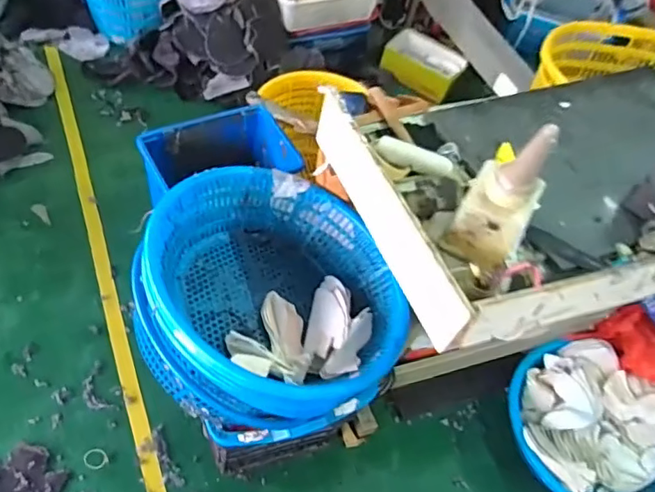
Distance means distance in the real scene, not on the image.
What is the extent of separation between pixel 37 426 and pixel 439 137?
1.182 m

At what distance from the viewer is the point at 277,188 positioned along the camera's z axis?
1186mm

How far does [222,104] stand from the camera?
2.096 meters

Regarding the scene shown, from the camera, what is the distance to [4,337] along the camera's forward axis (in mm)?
1373

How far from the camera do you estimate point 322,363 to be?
99.3 cm

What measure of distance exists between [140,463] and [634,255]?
3.795 feet

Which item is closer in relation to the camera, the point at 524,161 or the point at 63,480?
the point at 524,161

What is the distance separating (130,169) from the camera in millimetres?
1839

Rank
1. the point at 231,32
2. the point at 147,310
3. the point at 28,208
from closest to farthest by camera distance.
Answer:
1. the point at 147,310
2. the point at 28,208
3. the point at 231,32

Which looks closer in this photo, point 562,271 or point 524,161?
point 524,161

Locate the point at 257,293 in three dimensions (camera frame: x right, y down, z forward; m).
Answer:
(-0.153, 0.103, 1.097)

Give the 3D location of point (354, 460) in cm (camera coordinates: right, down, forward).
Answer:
(6.7, 57.4, 136.0)

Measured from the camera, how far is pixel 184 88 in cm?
206.0

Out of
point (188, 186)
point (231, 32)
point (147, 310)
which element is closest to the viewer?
point (147, 310)

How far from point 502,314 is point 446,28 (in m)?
1.748

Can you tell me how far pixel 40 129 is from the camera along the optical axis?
181.1 cm

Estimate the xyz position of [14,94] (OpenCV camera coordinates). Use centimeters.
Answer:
(-109.0, -51.7, 178.7)

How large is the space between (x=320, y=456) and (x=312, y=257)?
536 mm

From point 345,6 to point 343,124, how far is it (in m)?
1.389

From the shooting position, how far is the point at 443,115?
114.8 centimetres

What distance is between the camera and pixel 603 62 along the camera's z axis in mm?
1813

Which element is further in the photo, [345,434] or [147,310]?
[345,434]

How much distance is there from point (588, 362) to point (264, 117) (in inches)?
42.59
